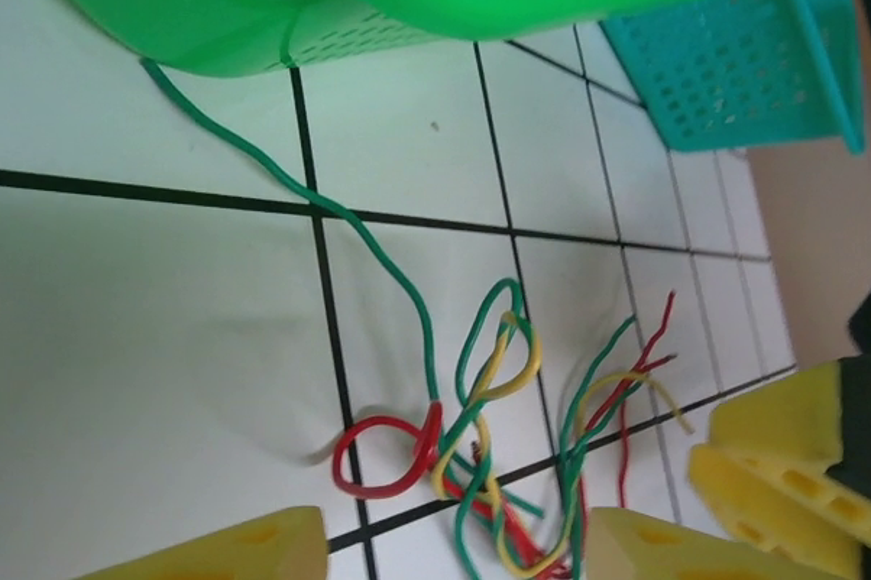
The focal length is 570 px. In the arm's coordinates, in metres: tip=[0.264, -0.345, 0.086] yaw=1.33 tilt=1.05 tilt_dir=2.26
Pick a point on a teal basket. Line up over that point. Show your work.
Teal basket: at (747, 65)
Going straight down, the gripper lands at: (238, 523)
Error right in the image ≈ 0.235 m
Error up in the image ≈ 0.243 m
Image right, in the arm's axes = (cos(yaw), sin(yaw)) = (cos(1.33), sin(1.33)) = (0.238, 0.971)
Image up, in the arm's axes = (-sin(yaw), cos(yaw)) = (-0.971, 0.238)
Move = error right × image right + error up × image up = 0.235 × (0.238, 0.971) + 0.243 × (-0.971, 0.238) = (-0.180, 0.286) m
New position = tip + move = (0.264, -0.345) + (-0.180, 0.286) = (0.084, -0.059) m
Distance to move = √((-0.180)² + 0.286²) = 0.338 m
Lined up before moving (within 0.02 m)? 0.338 ≥ 0.02, so no
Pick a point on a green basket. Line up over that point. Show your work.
Green basket: at (204, 25)
Going straight down, the gripper lands at: (238, 523)
Error right in the image ≈ -0.038 m
Error up in the image ≈ 0.108 m
Image right, in the arm's axes = (cos(yaw), sin(yaw)) = (cos(1.33), sin(1.33)) = (0.238, 0.971)
Image up, in the arm's axes = (-sin(yaw), cos(yaw)) = (-0.971, 0.238)
Move = error right × image right + error up × image up = -0.038 × (0.238, 0.971) + 0.108 × (-0.971, 0.238) = (-0.114, -0.011) m
New position = tip + move = (0.264, -0.345) + (-0.114, -0.011) = (0.150, -0.356) m
Distance to move = √((-0.114)² + (-0.011)²) = 0.115 m
Lined up before moving (within 0.02 m)? 0.115 ≥ 0.02, so no
